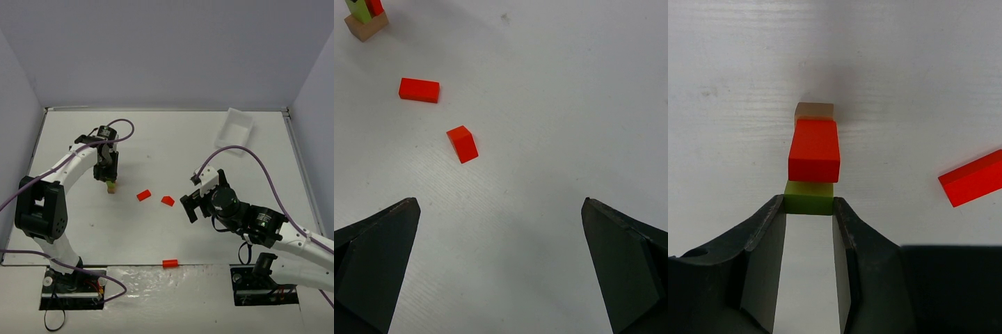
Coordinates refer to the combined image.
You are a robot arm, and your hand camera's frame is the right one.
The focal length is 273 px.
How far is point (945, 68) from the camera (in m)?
0.171
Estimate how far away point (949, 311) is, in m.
0.029
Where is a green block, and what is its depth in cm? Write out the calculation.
Position in the image: (808, 197)
Edges: (784, 197), (833, 199)
Size in pixels = sqrt((833 - 784)**2 + (199 - 197)**2) = 49 px
Actual size ~ 2.4 cm
Distance = focal length * actual size / size in pixels = 273 * 2.4 / 49 = 13.4 cm
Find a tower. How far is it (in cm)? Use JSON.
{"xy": [814, 150], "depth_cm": 13.1}
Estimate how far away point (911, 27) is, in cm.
15.9
